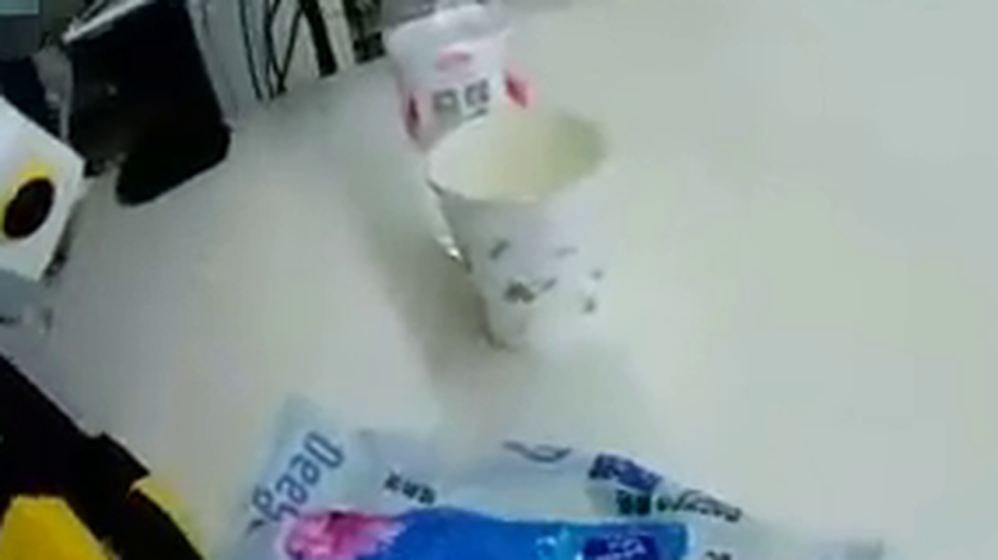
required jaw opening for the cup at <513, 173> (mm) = 53
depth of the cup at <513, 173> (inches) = 11
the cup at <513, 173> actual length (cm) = 10
